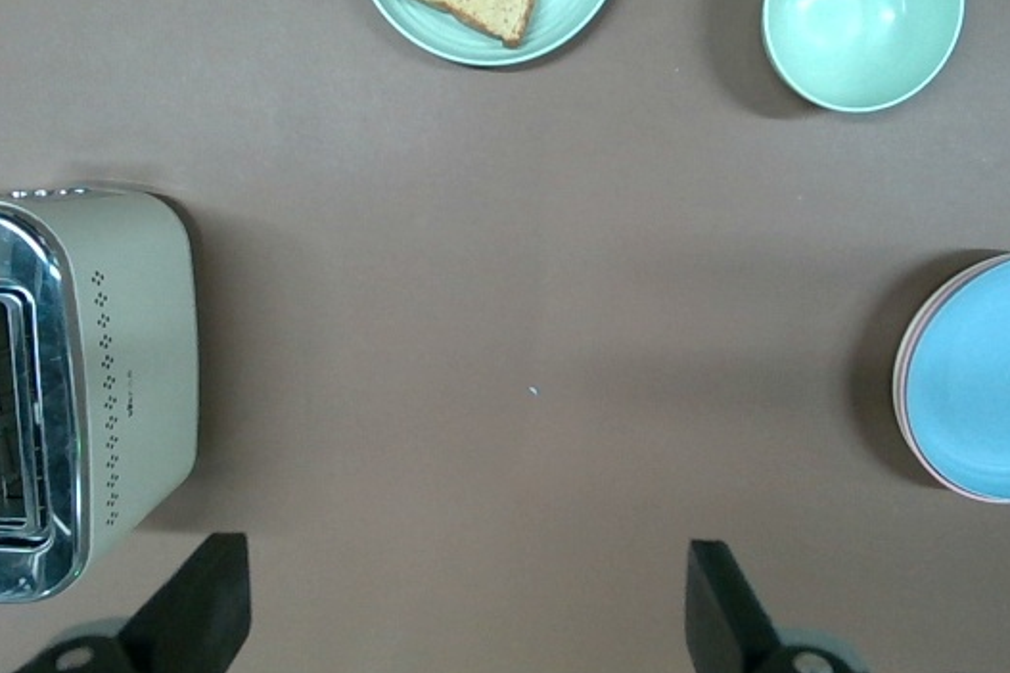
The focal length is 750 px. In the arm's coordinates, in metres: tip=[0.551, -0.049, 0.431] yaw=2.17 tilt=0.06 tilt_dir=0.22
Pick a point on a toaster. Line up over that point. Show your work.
Toaster: at (46, 417)
Where the gripper would land: (514, 301)
Offset right in the image: about -0.271 m
Offset up in the image: about -0.039 m
Image right, in the arm's axes = (cos(yaw), sin(yaw)) = (cos(2.17), sin(2.17)) = (-0.564, 0.826)
Image up, in the arm's axes = (-sin(yaw), cos(yaw)) = (-0.826, -0.564)
Move = offset right * image right + offset up * image up = -0.271 * (-0.564, 0.826) + (-0.039) * (-0.826, -0.564) = (0.185, -0.202) m
Target = tip + move = (0.551, -0.049) + (0.185, -0.202) = (0.736, -0.251) m
Length of the move = sqrt(0.185^2 + (-0.202)^2) = 0.274 m
Lined up before moving (within 0.02 m)? 0.274 >= 0.02, so no
